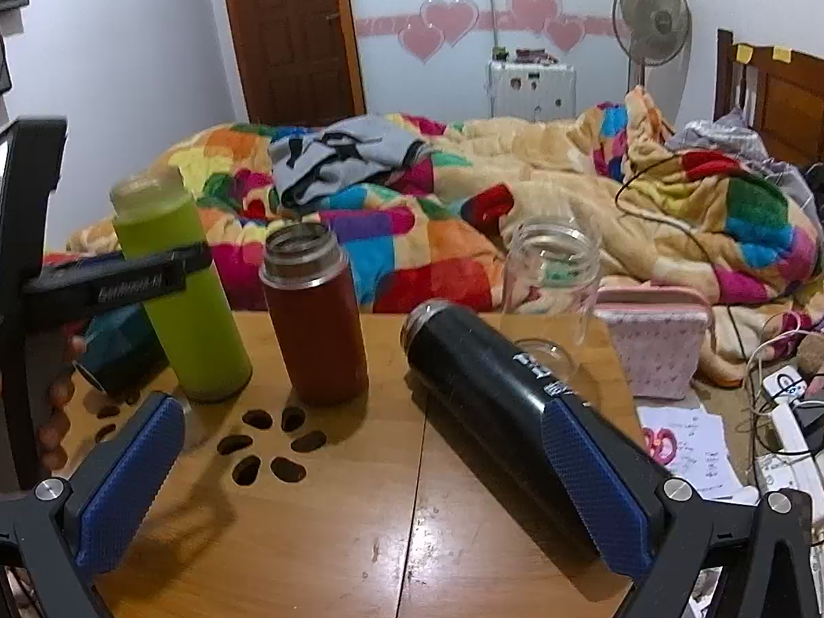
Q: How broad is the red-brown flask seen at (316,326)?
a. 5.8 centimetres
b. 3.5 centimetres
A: a. 5.8 centimetres
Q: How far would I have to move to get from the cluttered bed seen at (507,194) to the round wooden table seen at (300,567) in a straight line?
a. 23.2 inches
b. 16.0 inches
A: a. 23.2 inches
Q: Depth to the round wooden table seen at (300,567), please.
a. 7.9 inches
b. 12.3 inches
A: a. 7.9 inches
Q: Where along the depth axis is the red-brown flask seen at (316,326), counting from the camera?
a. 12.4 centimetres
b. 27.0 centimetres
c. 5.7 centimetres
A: b. 27.0 centimetres
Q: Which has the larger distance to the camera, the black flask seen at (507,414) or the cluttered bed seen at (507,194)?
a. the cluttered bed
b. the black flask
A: a. the cluttered bed
